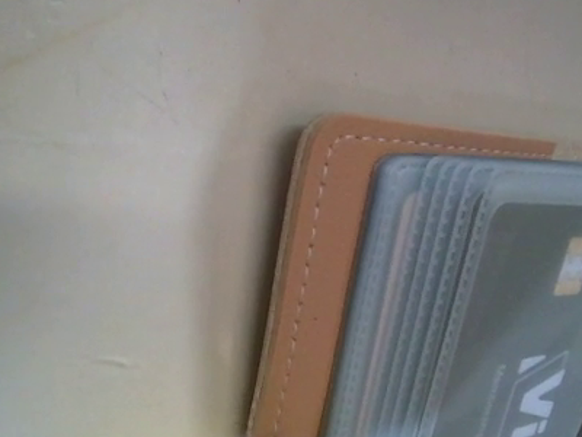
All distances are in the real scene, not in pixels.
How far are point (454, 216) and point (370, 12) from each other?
3.2cm

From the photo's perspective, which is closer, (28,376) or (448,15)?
(28,376)

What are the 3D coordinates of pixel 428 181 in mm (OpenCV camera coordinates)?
(20, -5, 84)

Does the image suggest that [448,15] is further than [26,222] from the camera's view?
Yes

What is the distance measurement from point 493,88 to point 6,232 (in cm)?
8.1

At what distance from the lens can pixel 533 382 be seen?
109mm

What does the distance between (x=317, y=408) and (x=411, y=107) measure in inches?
1.96

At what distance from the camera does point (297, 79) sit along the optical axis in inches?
3.12

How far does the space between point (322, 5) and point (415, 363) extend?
0.056 meters

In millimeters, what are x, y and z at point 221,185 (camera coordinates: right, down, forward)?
(-9, -4, 77)

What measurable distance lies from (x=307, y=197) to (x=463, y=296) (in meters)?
0.032

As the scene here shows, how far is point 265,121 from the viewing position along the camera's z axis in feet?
0.256

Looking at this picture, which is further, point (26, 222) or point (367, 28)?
point (367, 28)

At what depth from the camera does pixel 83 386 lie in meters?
0.072

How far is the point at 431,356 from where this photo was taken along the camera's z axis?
0.093 meters

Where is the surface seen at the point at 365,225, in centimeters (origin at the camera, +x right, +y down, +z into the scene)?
(1.1, 0.1, 8.3)

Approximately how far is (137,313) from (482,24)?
71mm

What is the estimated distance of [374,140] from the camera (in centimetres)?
8.2

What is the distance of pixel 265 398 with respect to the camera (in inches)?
3.36

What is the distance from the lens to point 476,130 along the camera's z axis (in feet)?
0.336

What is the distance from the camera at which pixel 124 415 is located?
3.03 inches
